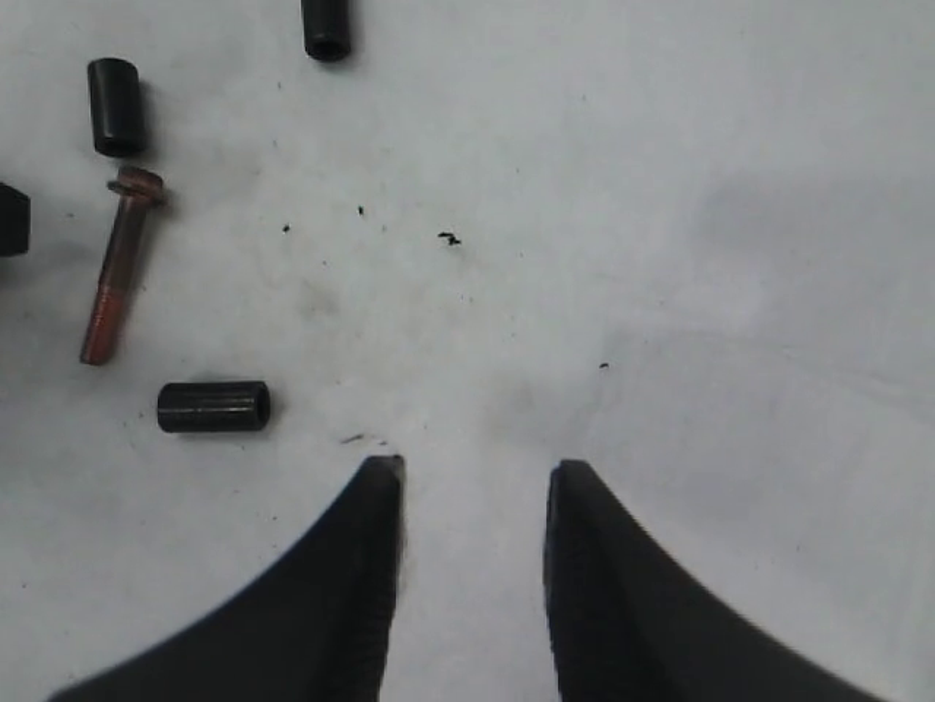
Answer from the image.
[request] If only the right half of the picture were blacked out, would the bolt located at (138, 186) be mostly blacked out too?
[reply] no
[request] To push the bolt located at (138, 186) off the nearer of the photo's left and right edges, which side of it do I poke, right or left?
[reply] right
